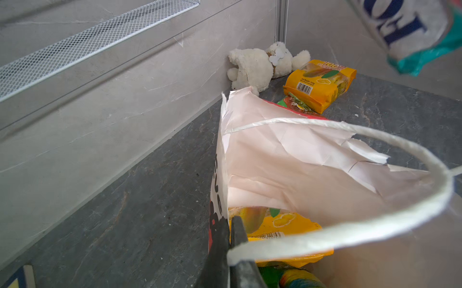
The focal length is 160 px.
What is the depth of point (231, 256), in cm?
6.4
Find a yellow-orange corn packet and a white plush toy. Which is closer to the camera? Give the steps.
Yellow-orange corn packet: at (318, 83), depth: about 45.1 cm
White plush toy: at (260, 65), depth: about 51.8 cm
Comparison: 45.1 < 51.8
Closer: yellow-orange corn packet
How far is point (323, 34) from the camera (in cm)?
61.0
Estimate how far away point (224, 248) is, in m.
0.071
